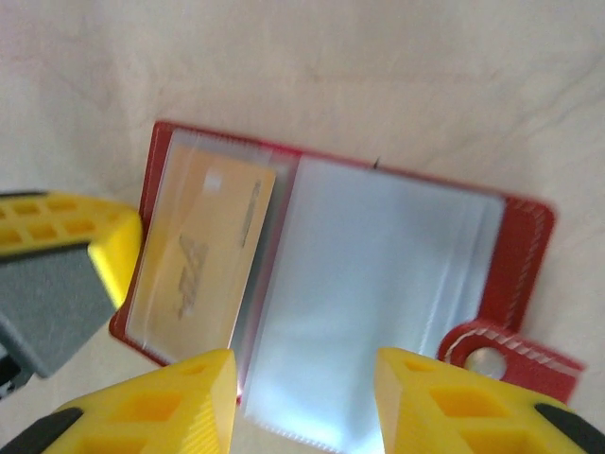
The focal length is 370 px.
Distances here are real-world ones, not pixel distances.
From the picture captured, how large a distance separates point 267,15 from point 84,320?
0.461ft

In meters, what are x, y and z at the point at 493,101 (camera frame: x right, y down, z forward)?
(0.063, -0.040, 0.118)

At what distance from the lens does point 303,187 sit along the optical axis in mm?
139

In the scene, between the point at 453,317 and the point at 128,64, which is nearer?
the point at 453,317

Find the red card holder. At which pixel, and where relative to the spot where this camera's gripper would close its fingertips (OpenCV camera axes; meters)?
(515,246), offset (0.066, -0.029, 0.022)

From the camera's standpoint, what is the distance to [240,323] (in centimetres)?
14.4

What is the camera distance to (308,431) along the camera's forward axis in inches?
5.31

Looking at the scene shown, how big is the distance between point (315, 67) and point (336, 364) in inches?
4.33

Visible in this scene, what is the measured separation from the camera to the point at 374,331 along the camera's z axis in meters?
0.127

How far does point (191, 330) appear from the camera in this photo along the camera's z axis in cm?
15.1

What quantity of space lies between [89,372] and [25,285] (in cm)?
9.3

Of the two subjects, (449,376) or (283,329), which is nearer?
(449,376)

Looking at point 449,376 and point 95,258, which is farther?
point 95,258

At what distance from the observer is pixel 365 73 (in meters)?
0.134

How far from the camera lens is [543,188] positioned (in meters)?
0.112

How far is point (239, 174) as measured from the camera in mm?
146

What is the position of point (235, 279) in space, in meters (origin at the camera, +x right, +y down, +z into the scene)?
(-0.024, 0.020, 0.142)

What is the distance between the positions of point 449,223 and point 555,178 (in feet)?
0.108
